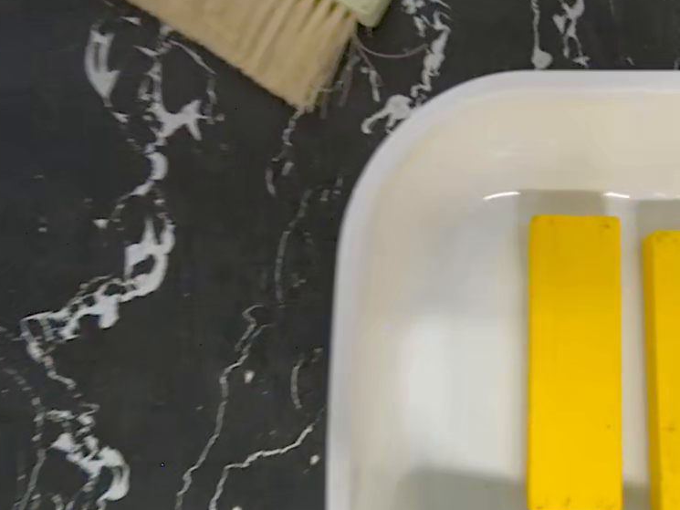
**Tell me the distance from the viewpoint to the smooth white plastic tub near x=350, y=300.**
15.8 cm.

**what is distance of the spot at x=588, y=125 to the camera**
16.3 cm.

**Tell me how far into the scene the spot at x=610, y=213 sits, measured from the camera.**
20.1 cm.

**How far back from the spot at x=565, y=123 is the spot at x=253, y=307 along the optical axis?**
6.7 cm.

